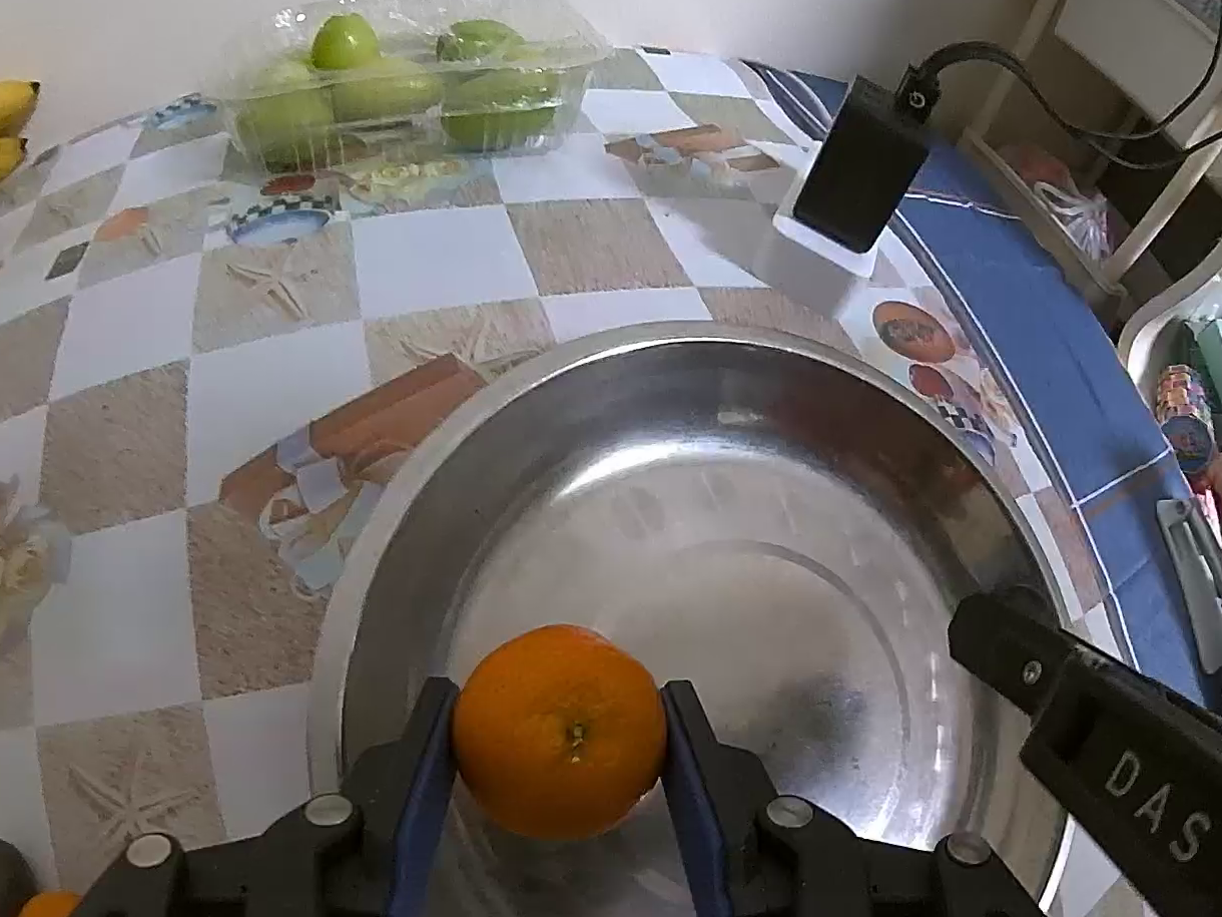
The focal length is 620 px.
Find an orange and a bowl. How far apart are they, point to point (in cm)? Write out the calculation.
Orange: at (559, 729), depth ≈ 9.7 cm
Bowl: at (753, 511), depth ≈ 19.4 cm
Gap across the image ≈ 7.6 cm
Depth gap = 19.4 − 9.7 = 9.7 cm
Total distance = √(gap across the image² + depth gap²) = √(7.6² + 9.7²) = 12.3 cm
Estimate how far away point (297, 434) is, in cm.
18.6
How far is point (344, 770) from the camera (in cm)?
12.2
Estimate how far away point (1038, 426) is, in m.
0.241
